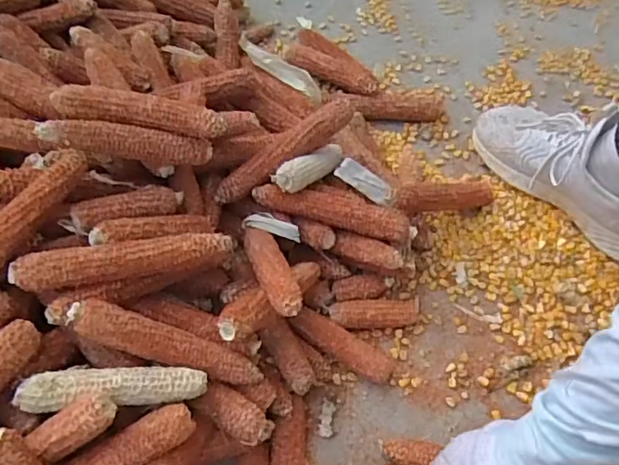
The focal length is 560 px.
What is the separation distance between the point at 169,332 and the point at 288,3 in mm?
637

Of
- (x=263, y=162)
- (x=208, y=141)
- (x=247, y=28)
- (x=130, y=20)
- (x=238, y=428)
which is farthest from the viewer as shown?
(x=247, y=28)

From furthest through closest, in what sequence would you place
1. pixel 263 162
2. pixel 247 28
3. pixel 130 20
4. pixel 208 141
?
pixel 247 28, pixel 130 20, pixel 263 162, pixel 208 141

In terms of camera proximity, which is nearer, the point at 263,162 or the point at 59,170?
the point at 59,170

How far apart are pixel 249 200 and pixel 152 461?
288 millimetres

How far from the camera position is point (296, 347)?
562mm

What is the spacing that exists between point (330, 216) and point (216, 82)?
20.2 centimetres

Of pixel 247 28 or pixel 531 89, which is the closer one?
pixel 531 89

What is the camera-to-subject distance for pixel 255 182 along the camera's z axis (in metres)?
0.594

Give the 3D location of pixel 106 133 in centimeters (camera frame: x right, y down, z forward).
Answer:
(-18.2, -8.8, 50.5)

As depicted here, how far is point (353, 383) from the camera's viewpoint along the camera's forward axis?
59.0 centimetres

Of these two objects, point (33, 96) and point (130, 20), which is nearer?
point (33, 96)

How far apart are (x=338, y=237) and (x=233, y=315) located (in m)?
0.168

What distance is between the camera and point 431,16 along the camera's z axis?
0.894m

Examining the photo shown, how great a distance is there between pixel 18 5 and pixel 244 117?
32.8cm

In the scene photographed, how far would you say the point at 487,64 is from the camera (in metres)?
0.822

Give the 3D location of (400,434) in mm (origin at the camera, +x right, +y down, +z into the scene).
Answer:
(91, 202, 563)

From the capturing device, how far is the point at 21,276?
1.479 feet

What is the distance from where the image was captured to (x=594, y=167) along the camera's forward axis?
586 millimetres

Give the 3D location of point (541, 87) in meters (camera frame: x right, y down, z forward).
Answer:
(0.326, -0.204, 0.793)

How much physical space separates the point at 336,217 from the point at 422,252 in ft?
0.410

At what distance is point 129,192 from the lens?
540mm

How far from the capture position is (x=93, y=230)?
1.598ft
